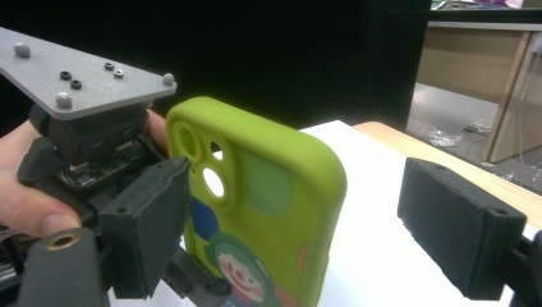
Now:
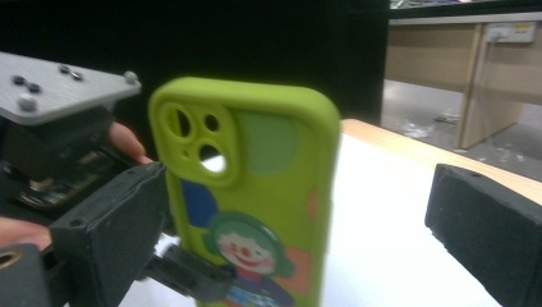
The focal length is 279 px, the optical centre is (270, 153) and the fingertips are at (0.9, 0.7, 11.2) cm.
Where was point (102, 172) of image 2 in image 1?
[133, 161]
